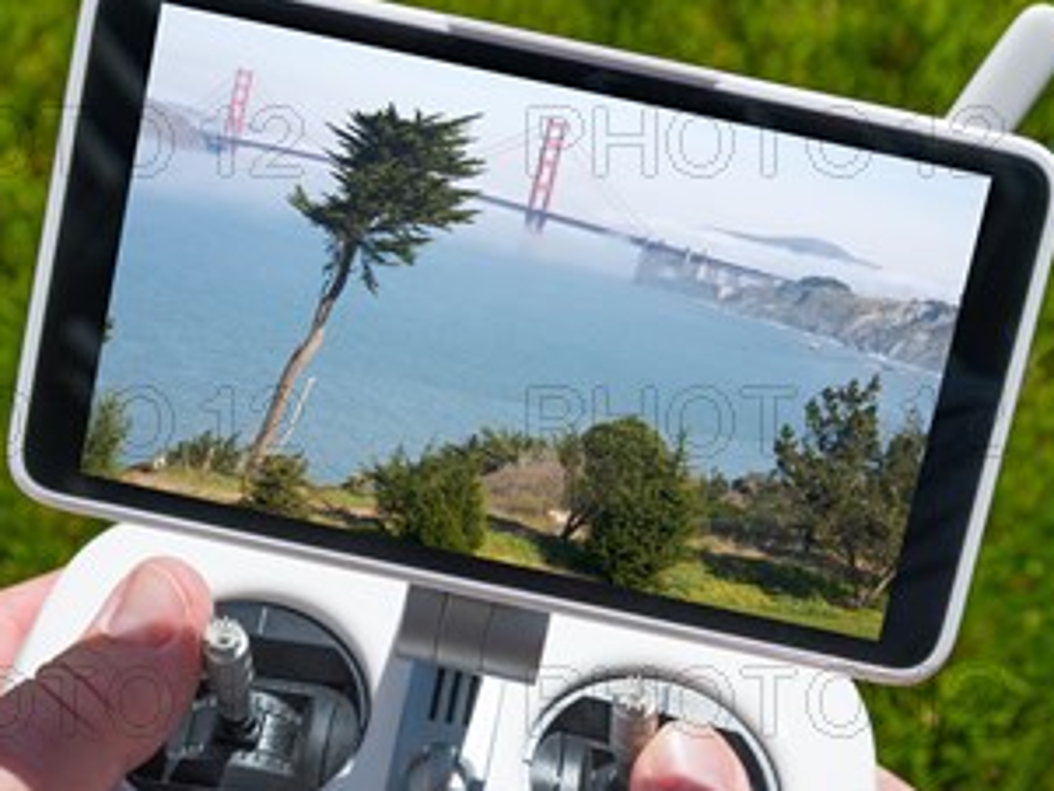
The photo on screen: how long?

12.5 cm.

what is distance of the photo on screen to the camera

43.0 cm.

